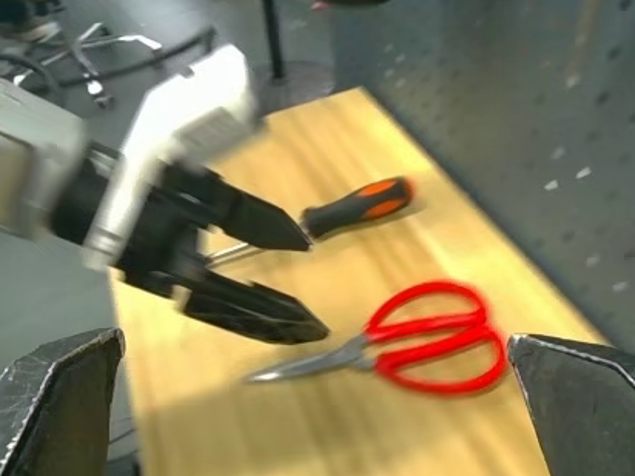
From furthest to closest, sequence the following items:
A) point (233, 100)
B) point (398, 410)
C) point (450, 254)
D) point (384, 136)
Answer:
1. point (384, 136)
2. point (450, 254)
3. point (398, 410)
4. point (233, 100)

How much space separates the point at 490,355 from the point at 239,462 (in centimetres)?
15.7

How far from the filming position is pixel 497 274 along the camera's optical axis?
41.1 centimetres

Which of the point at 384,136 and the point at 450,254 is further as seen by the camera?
the point at 384,136

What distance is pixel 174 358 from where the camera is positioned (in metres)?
0.381

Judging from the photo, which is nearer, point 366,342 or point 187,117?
point 187,117

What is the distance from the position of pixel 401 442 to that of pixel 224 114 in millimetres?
192

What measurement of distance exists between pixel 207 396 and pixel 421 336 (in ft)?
0.441

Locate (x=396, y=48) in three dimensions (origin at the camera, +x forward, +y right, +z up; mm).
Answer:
(547, 68, 164)

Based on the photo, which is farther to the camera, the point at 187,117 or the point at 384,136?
the point at 384,136

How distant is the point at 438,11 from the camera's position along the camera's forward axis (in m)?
0.463

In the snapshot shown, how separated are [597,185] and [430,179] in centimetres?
16.9

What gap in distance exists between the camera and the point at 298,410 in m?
0.341

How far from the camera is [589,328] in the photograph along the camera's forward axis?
1.215ft

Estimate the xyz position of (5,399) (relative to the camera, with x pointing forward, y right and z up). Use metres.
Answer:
(0.069, -0.037, -0.019)

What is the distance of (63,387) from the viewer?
0.244 ft

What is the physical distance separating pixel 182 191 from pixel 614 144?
0.728 feet

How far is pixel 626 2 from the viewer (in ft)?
0.977

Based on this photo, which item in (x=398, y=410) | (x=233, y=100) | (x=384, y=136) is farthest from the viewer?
(x=384, y=136)

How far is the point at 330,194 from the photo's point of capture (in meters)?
0.501

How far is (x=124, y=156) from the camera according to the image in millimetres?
274

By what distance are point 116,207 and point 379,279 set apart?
20.3 centimetres

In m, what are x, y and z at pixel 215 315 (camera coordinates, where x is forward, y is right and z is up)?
(0.300, -0.052, -0.039)
